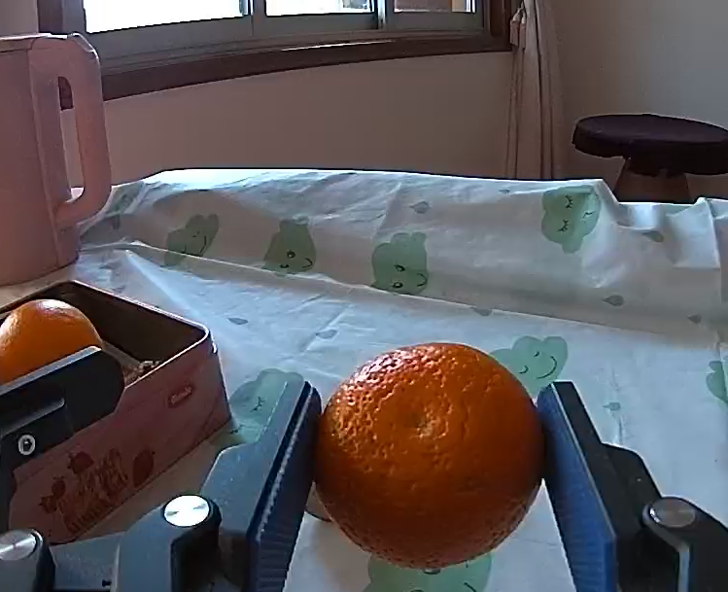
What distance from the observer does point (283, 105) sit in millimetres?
1556

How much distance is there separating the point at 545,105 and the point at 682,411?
2.22 m

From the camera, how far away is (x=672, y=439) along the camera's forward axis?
0.25m

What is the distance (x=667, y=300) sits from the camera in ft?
1.12

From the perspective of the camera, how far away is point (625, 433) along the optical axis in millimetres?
257

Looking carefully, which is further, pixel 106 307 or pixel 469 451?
pixel 106 307

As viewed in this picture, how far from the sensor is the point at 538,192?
1.366ft

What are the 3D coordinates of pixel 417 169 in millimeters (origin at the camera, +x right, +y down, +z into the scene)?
(183, -435, 2025)

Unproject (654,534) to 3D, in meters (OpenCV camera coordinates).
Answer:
(0.038, 0.033, 0.070)

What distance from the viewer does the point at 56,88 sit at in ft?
1.53

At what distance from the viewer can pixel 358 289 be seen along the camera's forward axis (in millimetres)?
424

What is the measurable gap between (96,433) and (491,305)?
0.847 ft

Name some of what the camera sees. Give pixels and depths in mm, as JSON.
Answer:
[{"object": "rough-skinned orange", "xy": [430, 452], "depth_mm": 100}, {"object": "tin", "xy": [146, 418], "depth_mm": 249}]

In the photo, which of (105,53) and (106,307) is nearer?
(106,307)

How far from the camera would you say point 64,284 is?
35.5 centimetres

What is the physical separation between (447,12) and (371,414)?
222.8cm

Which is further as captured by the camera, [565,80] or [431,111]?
[565,80]

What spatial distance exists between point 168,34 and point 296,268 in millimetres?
1140
